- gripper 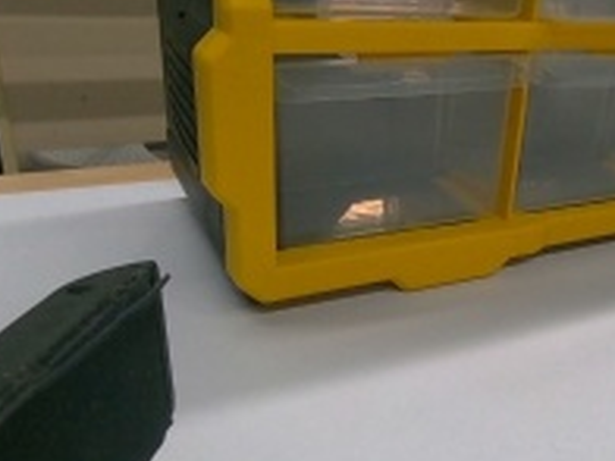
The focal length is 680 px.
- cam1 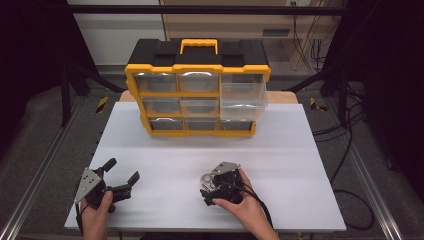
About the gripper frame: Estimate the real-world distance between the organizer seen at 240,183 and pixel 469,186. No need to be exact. 11 centimetres
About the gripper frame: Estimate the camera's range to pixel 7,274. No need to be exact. 33 centimetres
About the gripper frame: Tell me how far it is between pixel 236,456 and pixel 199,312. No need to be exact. 9 centimetres
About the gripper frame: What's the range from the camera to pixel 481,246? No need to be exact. 32 centimetres
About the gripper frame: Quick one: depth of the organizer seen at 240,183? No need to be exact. 26 centimetres
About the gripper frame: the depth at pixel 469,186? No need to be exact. 32 centimetres
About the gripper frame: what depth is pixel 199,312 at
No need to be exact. 30 centimetres
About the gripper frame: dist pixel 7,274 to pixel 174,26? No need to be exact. 14 centimetres
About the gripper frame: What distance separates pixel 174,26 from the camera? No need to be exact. 34 centimetres
